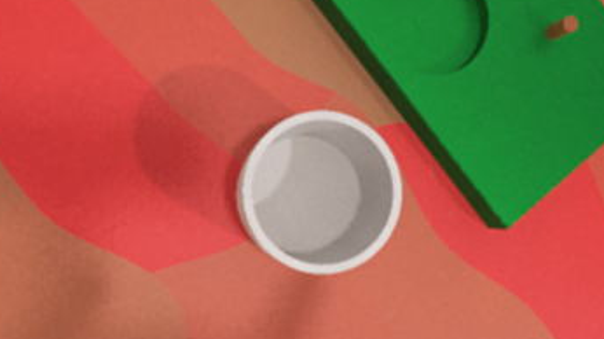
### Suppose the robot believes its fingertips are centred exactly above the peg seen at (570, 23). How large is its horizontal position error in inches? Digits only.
5.9

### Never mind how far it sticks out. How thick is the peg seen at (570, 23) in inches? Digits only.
0.2

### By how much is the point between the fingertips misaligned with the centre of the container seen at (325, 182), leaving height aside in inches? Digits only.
1.7

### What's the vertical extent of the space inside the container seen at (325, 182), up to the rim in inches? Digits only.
1.3

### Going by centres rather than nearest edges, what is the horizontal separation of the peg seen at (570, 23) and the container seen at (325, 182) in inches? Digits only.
4.3

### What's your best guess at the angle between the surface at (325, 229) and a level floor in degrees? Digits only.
0

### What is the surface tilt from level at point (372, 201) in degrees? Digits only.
87

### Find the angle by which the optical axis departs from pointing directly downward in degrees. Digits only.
12

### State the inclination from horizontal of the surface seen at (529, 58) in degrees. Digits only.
0

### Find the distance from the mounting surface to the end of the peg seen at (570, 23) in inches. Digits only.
0.5

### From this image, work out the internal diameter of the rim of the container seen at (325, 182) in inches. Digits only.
1.8

